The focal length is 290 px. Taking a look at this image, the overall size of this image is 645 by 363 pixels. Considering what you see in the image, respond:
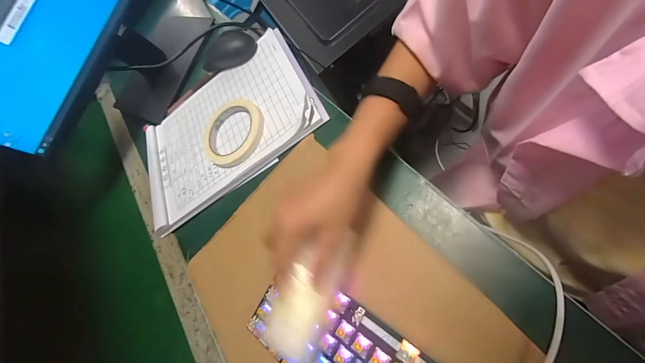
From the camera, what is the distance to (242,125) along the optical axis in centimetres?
42.8

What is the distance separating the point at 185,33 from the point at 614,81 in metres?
0.712

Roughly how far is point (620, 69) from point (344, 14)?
0.522 m

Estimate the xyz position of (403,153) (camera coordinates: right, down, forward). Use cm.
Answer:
(9.4, -3.3, 33.7)

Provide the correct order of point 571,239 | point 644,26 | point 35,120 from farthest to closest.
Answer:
point 35,120 → point 571,239 → point 644,26

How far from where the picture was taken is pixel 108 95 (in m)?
0.668

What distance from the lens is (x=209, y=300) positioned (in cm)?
36.2

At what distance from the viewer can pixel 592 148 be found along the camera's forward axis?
6.19 inches

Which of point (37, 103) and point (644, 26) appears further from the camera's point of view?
point (37, 103)

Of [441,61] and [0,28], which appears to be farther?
[0,28]

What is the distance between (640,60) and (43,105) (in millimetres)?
654

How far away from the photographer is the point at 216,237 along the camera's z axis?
38.5cm

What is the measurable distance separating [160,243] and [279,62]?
32.9cm

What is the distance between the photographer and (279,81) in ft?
1.380

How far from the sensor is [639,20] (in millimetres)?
132

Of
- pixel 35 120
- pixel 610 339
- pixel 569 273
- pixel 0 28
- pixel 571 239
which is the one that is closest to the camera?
pixel 610 339

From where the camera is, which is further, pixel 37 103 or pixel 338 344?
pixel 37 103

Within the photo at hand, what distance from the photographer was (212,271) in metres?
0.371

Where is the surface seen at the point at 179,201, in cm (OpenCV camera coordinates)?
(-21.6, 3.0, 43.4)

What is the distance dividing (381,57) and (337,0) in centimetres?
16.4

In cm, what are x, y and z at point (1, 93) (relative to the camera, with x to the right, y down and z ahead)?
(-45.1, -12.4, 40.4)

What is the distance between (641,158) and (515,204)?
0.589 feet

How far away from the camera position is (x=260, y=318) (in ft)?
1.025
